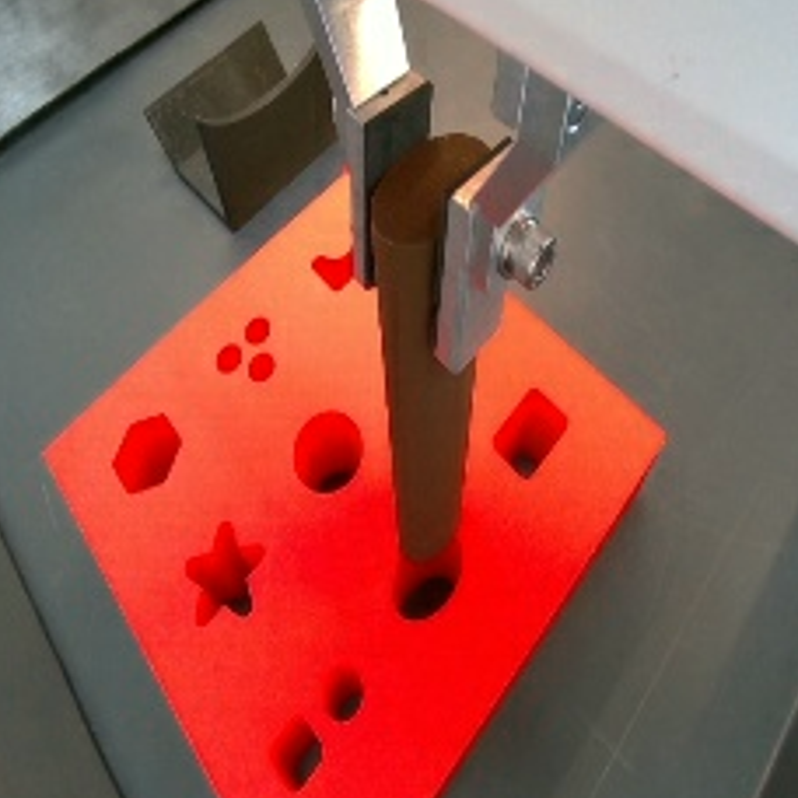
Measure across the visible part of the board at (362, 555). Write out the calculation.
True span ≈ 22.9 cm
Endpoints: (145, 357), (507, 687)
Apparent span = √((507 − 145)² + (687 − 357)²) = 490 px
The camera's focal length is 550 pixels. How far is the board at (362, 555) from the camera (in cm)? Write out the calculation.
Distance = focal length × true span / apparent span = 550 × 22.9 / 490 = 25.7 cm
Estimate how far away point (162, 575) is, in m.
0.254
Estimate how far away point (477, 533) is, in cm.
25.2
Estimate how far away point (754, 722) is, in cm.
25.6
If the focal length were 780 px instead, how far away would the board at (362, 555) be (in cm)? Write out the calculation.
Distance = focal length × true span / apparent span = 780 × 22.9 / 490 = 36.5 cm
